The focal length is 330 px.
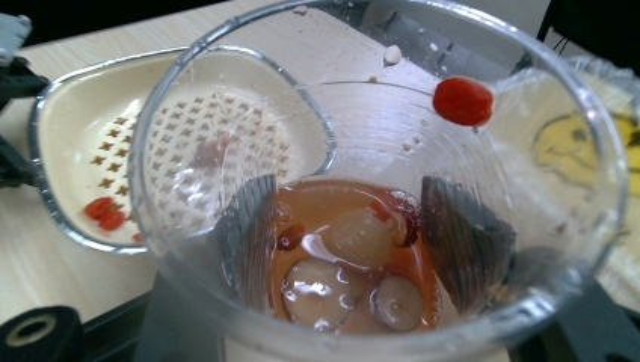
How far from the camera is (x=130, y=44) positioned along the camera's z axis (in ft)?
1.440

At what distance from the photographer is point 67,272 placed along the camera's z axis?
24.4 centimetres

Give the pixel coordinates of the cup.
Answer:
[378, 151]

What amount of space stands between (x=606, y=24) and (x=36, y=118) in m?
1.065

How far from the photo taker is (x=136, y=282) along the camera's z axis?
24.6cm

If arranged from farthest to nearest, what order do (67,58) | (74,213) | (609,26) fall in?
(609,26)
(67,58)
(74,213)

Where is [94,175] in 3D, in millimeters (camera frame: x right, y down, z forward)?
(-184, -4, 266)

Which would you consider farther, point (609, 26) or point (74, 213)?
point (609, 26)

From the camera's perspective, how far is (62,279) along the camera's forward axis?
24.0 cm

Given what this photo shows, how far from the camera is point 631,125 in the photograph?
0.780 feet

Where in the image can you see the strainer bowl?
(82, 151)

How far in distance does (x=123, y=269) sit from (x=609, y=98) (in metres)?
0.390

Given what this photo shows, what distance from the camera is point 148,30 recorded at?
466 millimetres

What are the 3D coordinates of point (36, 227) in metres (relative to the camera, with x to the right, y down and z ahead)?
(-0.227, 0.037, 0.262)

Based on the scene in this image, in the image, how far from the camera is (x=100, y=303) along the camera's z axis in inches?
9.20

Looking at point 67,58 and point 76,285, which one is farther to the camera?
point 67,58

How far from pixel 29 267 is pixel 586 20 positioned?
1.110m

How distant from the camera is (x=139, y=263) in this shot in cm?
25.7

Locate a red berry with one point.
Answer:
[462, 101]

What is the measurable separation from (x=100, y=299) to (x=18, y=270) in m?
0.066
